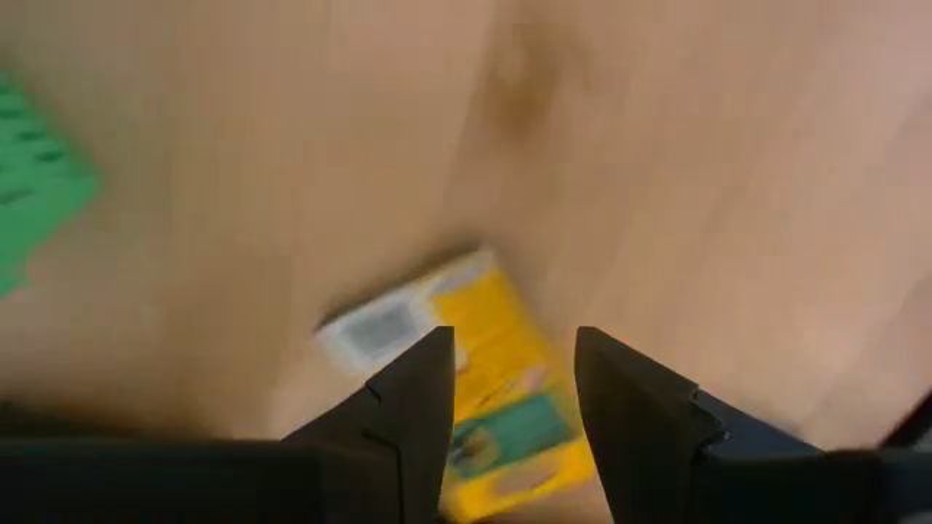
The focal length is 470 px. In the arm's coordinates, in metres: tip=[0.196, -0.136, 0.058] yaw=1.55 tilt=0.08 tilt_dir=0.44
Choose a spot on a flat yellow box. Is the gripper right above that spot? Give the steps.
Flat yellow box: at (488, 382)
Where the gripper would land: (493, 251)
Error right in the image ≈ -0.002 m
Error up in the image ≈ -0.053 m
Image right, in the arm's axes = (cos(yaw), sin(yaw)) = (cos(1.55), sin(1.55)) = (0.021, 1.000)
Image up, in the arm's axes = (-sin(yaw), cos(yaw)) = (-1.000, 0.021)
Move = error right · image right + error up · image up = -0.002 · (0.021, 1.000) + (-0.053) · (-1.000, 0.021) = (0.053, -0.003) m
New position = tip + move = (0.196, -0.136) + (0.053, -0.003) = (0.249, -0.139) m
Distance to move = √(0.053² + (-0.003)²) = 0.053 m
Lined up (within 0.02 m)? 0.053 ≥ 0.02, so no
